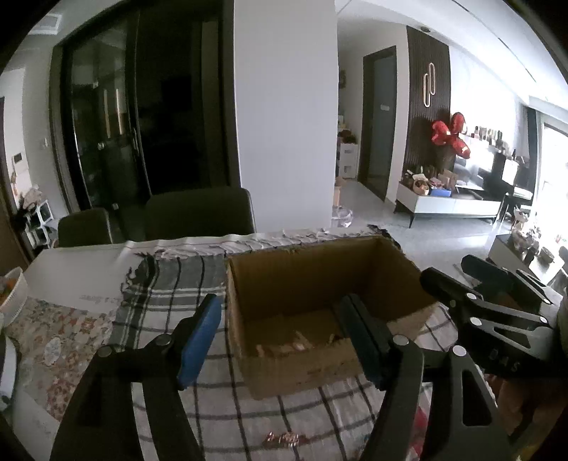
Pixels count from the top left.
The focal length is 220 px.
The distance from the camera to the spot at (x=304, y=114) exceeds that to the open brown cardboard box at (x=295, y=369) by 91.9 cm.
The z-distance from the camera to the spot at (x=269, y=388) is 21.6 cm.
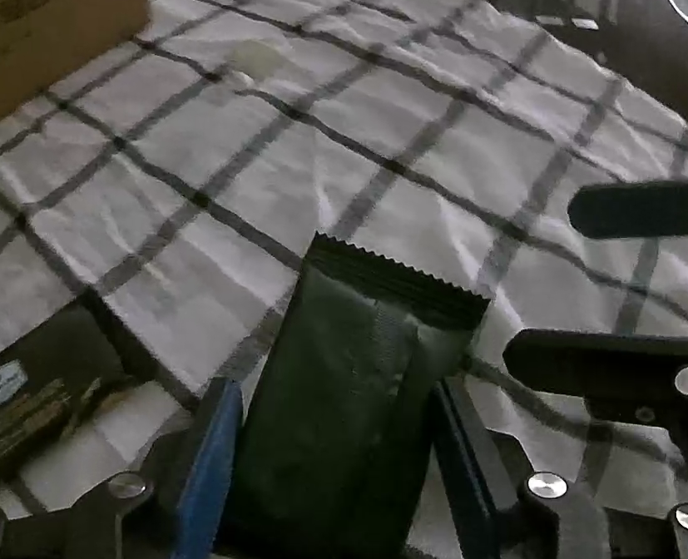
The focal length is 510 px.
The distance from the camera to the spot at (x=593, y=175) exceeds that to the spot at (x=616, y=314) by 3.8 cm.
The z-distance from the camera to the white label at (x=2, y=384) is 12.7 cm.
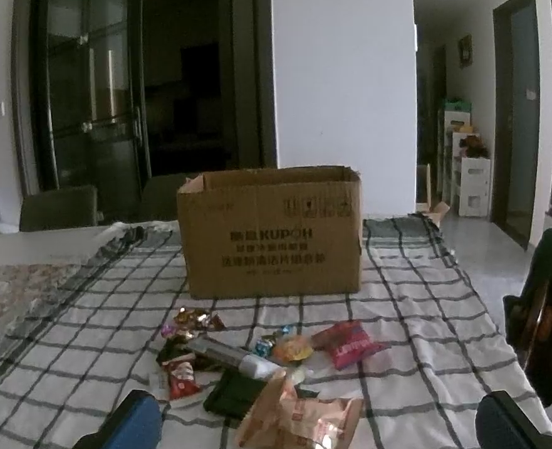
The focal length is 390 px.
The distance from the camera to the pink packet at (x=349, y=343) exceeds that to the tan crinkled bag at (x=304, y=422) by 11.2 cm.
The z-distance from the camera to the spot at (x=389, y=197) is 163.3 cm.
